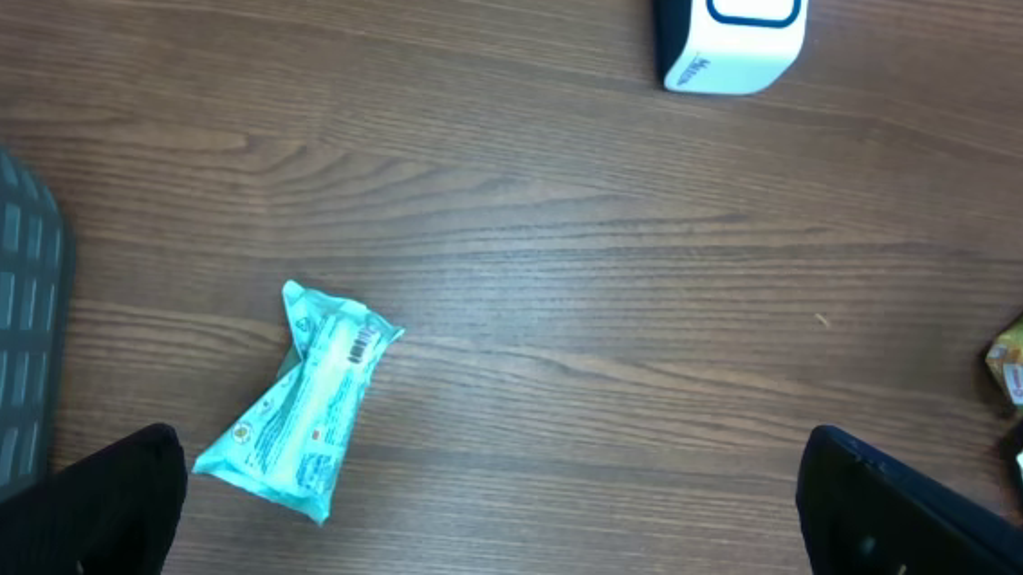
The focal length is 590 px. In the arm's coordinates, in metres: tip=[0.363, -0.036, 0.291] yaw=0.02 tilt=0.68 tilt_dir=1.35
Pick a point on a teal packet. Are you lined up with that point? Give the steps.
Teal packet: pixel (276, 455)
Where the gripper would land, going straight down: (394, 392)
Offset right in the image: about -0.067 m
Offset up in the image: about -0.035 m
Image right, in the arm's axes = (cos(yaw), sin(yaw)) = (cos(0.02), sin(0.02)) = (1.000, 0.020)
Image up, in the arm's axes = (-sin(yaw), cos(yaw)) = (-0.020, 1.000)
Move = offset right * image right + offset up * image up = -0.067 * (1.000, 0.020) + (-0.035) * (-0.020, 1.000) = (-0.066, -0.036) m
Goal = tip + move = (0.363, -0.036) + (-0.066, -0.036) = (0.297, -0.072) m
Distance to move = sqrt((-0.066)^2 + (-0.036)^2) = 0.075 m
Lined up (within 0.02 m)? 0.075 >= 0.02, so no
